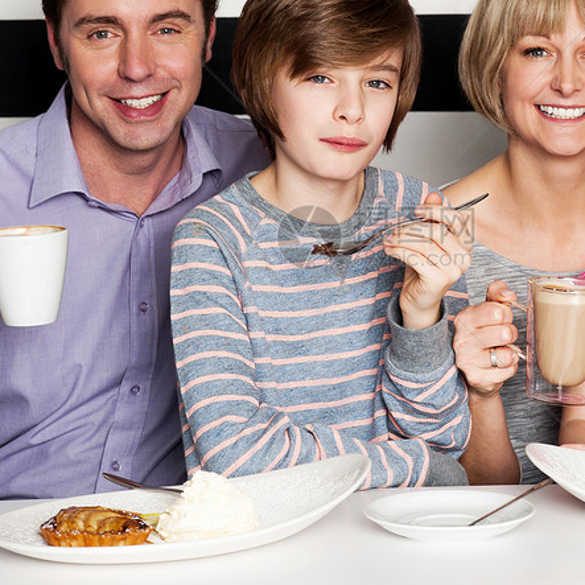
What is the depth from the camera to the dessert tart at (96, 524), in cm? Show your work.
Opposite edges: (39, 529), (153, 529)
True size across the view ~ 12.6 cm
Apparent size = 153 - 39 = 114 px
Focal length ~ 1080 px
Distance from the camera = focal length * true size / apparent size = 1080 * 12.6 / 114 = 119.4 cm
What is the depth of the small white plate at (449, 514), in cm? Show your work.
Opposite edges: (364, 514), (535, 509)
True size across the view ~ 20.6 cm
Apparent size = sqrt((535 - 364)**2 + (514 - 509)**2) = 171 px
Distance from the camera = focal length * true size / apparent size = 1080 * 20.6 / 171 = 130.1 cm
